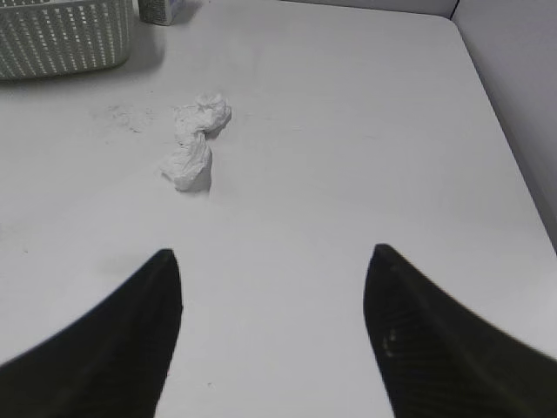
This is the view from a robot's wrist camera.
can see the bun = No
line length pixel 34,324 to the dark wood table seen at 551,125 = Not in frame
pixel of the twisted wad = 193,142
d(pixel 242,249, pixel 59,54) = 30.4 cm
